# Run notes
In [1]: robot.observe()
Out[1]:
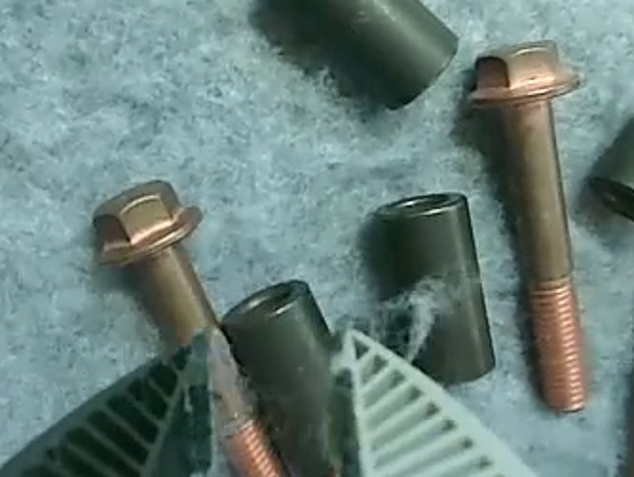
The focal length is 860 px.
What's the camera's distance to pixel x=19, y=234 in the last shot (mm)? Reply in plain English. The distance between the lens and pixel x=19, y=234 in the last shot is 150 millimetres.
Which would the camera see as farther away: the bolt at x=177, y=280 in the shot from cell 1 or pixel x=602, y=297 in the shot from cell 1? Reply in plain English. For the bolt at x=177, y=280 in the shot from cell 1 versus pixel x=602, y=297 in the shot from cell 1, the deeper object is pixel x=602, y=297 in the shot from cell 1.
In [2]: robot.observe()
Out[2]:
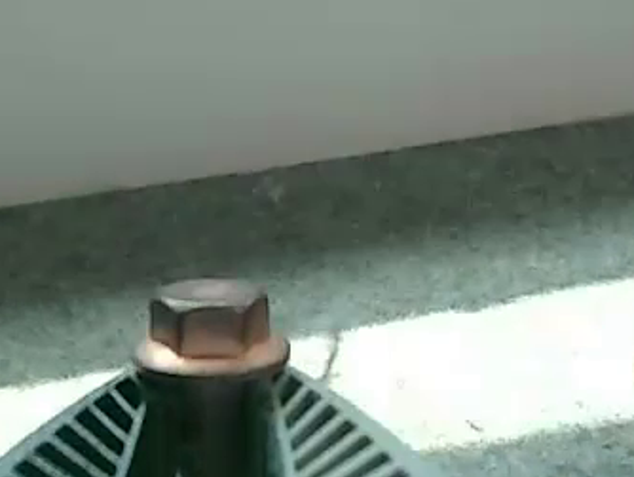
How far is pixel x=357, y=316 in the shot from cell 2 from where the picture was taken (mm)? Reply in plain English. The range from the camera to pixel x=357, y=316 in the shot from cell 2 is 401 millimetres.
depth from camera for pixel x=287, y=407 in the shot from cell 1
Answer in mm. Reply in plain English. The z-distance from the camera to pixel x=287, y=407 in the shot from cell 1 is 154 millimetres.
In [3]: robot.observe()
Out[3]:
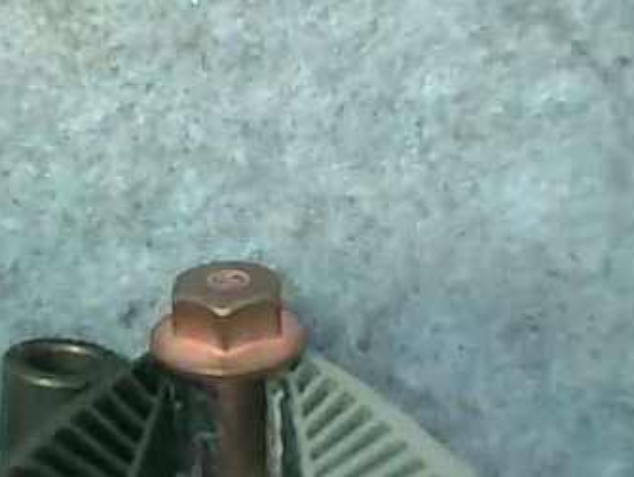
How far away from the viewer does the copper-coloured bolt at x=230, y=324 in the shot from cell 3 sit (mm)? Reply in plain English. The distance between the camera and the copper-coloured bolt at x=230, y=324 in the shot from cell 3 comes out to 111 millimetres.
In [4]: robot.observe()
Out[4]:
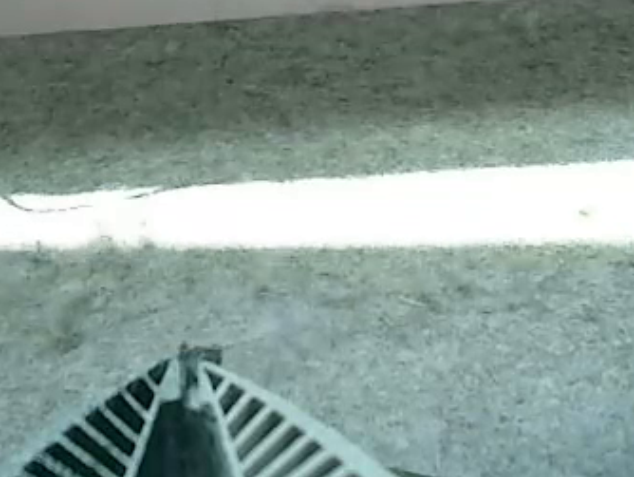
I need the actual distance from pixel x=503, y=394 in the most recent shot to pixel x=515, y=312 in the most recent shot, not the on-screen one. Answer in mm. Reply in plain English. Pixel x=503, y=394 in the most recent shot and pixel x=515, y=312 in the most recent shot sit about 34 millimetres from each other.
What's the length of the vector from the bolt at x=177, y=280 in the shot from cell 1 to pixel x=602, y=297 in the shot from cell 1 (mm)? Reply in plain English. Straight-line distance, the bolt at x=177, y=280 in the shot from cell 1 to pixel x=602, y=297 in the shot from cell 1: 91 millimetres.
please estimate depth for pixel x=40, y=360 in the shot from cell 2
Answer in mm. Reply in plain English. Looking through the camera, pixel x=40, y=360 in the shot from cell 2 is about 371 millimetres away.
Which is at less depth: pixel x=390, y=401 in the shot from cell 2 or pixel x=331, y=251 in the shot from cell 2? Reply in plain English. In the depth comparison of pixel x=390, y=401 in the shot from cell 2 and pixel x=331, y=251 in the shot from cell 2, the closer one is pixel x=390, y=401 in the shot from cell 2.
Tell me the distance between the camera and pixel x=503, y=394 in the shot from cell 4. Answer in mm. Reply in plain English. The distance between the camera and pixel x=503, y=394 in the shot from cell 4 comes out to 256 millimetres.
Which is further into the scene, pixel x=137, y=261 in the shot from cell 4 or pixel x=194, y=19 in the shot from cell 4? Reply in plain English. Comparing pixel x=137, y=261 in the shot from cell 4 with pixel x=194, y=19 in the shot from cell 4, the object at greater depth is pixel x=194, y=19 in the shot from cell 4.
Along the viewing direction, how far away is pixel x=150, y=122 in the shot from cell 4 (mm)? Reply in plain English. Looking through the camera, pixel x=150, y=122 in the shot from cell 4 is about 374 millimetres away.
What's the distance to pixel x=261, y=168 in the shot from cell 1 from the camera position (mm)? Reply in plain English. The range from the camera to pixel x=261, y=168 in the shot from cell 1 is 161 millimetres.
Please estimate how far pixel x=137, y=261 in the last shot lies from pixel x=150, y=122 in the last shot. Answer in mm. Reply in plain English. In the real scene, pixel x=137, y=261 in the last shot and pixel x=150, y=122 in the last shot are separated by 92 millimetres, point to point.
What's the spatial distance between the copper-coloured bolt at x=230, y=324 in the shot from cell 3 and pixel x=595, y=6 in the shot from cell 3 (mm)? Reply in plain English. In the real scene, the copper-coloured bolt at x=230, y=324 in the shot from cell 3 and pixel x=595, y=6 in the shot from cell 3 are separated by 69 millimetres, point to point.
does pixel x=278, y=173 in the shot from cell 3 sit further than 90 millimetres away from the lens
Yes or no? yes
